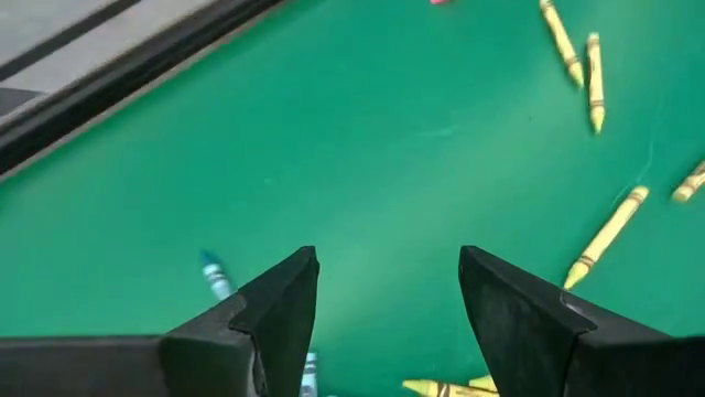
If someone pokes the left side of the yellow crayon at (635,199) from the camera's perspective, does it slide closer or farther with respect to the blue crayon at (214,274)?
Farther.
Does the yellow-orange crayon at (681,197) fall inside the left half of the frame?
No.
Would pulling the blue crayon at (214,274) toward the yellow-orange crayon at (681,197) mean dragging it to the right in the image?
Yes.
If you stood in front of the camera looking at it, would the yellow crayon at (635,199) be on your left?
Yes.
